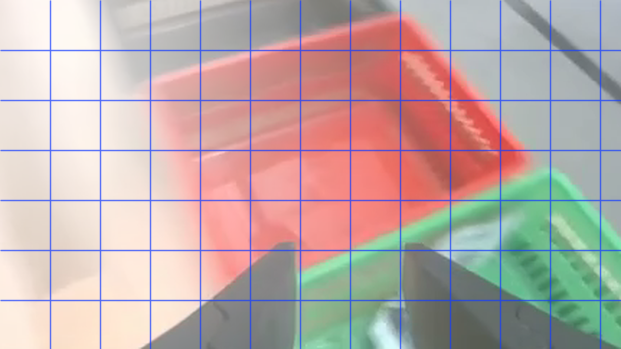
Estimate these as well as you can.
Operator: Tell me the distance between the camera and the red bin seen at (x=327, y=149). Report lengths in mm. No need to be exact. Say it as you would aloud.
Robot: Two hundred seventy-seven millimetres
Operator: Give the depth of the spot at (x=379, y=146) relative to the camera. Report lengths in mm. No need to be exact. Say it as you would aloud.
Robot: Two hundred eighty-one millimetres
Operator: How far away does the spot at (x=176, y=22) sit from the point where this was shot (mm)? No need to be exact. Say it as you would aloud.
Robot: Three hundred sixteen millimetres
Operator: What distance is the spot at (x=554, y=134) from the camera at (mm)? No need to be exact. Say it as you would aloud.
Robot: One thousand four hundred eighty-two millimetres
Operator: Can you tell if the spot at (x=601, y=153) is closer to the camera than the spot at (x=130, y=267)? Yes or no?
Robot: No
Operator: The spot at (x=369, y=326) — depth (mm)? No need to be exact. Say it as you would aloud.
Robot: Two hundred twenty-three millimetres
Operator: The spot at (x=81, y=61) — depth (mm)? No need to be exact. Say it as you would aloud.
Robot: Two hundred ninety-four millimetres
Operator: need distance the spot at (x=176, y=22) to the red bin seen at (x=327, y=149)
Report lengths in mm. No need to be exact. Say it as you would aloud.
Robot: One hundred thirty-nine millimetres
